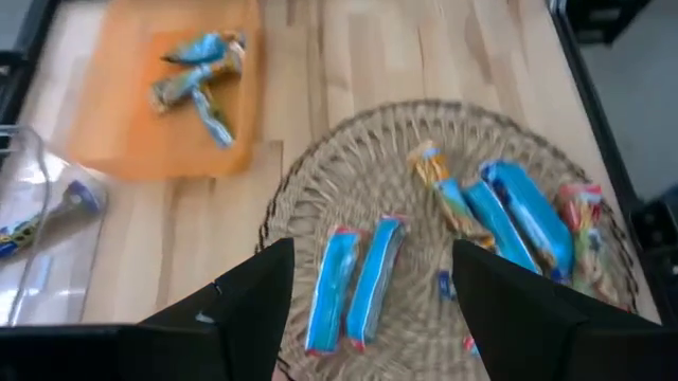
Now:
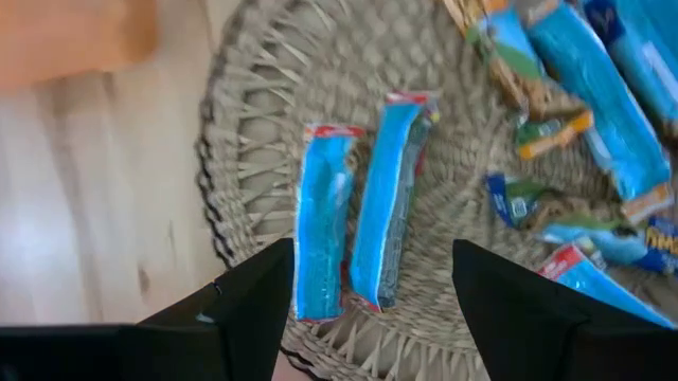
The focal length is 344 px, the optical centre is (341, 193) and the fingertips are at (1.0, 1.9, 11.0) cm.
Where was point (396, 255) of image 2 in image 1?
[377, 311]
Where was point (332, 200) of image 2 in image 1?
[341, 270]
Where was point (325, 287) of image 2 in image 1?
[330, 327]
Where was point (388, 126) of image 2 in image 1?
[379, 231]
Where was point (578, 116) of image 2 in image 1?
[487, 239]
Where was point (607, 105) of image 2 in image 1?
[503, 234]
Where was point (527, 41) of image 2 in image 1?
[460, 196]
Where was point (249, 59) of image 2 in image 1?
[303, 184]
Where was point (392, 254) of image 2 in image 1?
[375, 309]
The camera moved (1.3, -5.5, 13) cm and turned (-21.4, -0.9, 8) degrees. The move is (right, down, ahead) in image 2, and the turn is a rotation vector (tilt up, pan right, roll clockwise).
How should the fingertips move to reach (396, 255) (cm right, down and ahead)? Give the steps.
Match in image 1: (377, 311)
Lens distortion: small
Without the rotation = (377, 311) rotated by (21.4, 0.9, -8) degrees = (387, 173)
Disparity in y = 173 - 255 = -82 px
Pixels from centre = 173 - 193 = -20 px
Depth = (focal length × move down - pixels from centre × move ahead) / disparity = (344 × (-5.5) - (-20) × 13) / (-82) = (-1892 - (-260)) / (-82) = -1632 / (-82) = 19.9 cm
Right of the camera = (x - centre x) × depth / focal length = (396 - 341) × 19.9 / 344 = 3.2 cm
Down from the camera = (y - centre y) × depth / focal length = (255 - 193) × 19.9 / 344 = 3.6 cm
Offset = (right, down, depth) - fingertips = (3.2, 3.6, 19.9) - (1.0, 1.9, 11.0) = (2.2, 1.7, 8.9) cm
Is that point where the fingertips would close? no
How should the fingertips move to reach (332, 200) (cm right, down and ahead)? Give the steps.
Match in image 1: (341, 270)
Lens distortion: small
Without the rotation = (341, 270) rotated by (21.4, 0.9, -8) degrees = (348, 139)
Disparity in y = 139 - 200 = -61 px
Pixels from centre = 139 - 193 = -54 px
Depth = (focal length × move down - pixels from centre × move ahead) / disparity = (344 × (-5.5) - (-54) × 13) / (-61) = (-1892 - (-702)) / (-61) = -1190 / (-61) = 19.5 cm
Right of the camera = (x - centre x) × depth / focal length = (332 - 341) × 19.5 / 344 = -0.5 cm
Down from the camera = (y - centre y) × depth / focal length = (200 - 193) × 19.5 / 344 = 0.4 cm
Offset = (right, down, depth) - fingertips = (-0.5, 0.4, 19.5) - (1.0, 1.9, 11.0) = (-1.5, -1.5, 8.5) cm
Is that point where the fingertips would close? no
